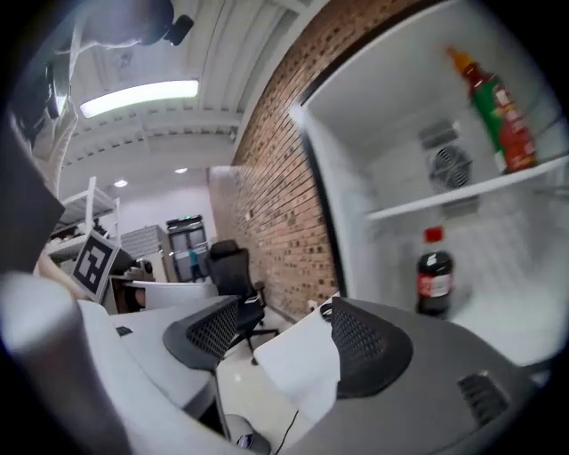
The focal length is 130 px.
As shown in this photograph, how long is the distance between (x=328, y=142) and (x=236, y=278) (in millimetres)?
1520

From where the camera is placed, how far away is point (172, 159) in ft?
4.98

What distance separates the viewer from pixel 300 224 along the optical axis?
39.52 inches

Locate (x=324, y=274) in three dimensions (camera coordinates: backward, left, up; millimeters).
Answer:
(-886, -270, -305)

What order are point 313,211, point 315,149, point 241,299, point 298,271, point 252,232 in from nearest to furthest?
point 315,149
point 313,211
point 298,271
point 241,299
point 252,232

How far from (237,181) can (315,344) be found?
2228 millimetres

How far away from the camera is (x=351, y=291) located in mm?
169

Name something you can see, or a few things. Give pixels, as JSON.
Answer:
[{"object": "dark cola bottle", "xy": [434, 283]}]

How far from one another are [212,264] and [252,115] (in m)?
1.81

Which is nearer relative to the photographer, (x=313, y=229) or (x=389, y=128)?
(x=389, y=128)

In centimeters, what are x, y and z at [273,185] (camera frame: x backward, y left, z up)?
(-120.3, 11.5, 41.5)

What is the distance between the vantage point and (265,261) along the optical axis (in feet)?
5.54

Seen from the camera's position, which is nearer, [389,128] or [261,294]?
[389,128]

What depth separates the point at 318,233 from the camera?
87.0 cm

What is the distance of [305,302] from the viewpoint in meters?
1.14

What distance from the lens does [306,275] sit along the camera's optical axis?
105.6 centimetres

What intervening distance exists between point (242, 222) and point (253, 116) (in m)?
1.55

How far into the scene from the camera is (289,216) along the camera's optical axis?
3.591 feet
